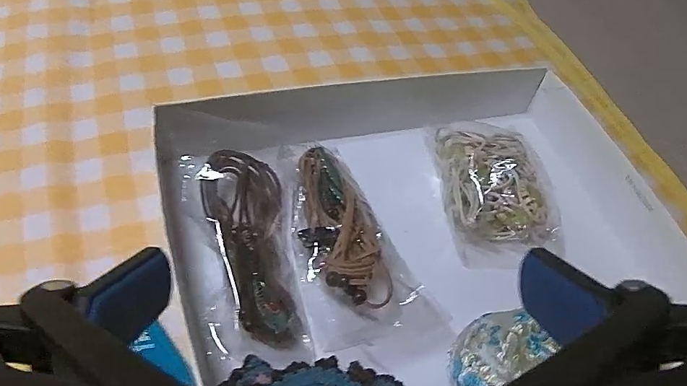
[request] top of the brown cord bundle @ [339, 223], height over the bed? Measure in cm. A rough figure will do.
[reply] 2 cm.
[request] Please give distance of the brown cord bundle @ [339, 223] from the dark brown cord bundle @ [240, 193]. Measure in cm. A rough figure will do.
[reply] 6 cm.
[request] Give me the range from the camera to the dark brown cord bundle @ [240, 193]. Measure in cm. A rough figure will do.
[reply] 31 cm.
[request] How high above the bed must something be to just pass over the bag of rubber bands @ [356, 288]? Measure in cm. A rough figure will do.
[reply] 2 cm.
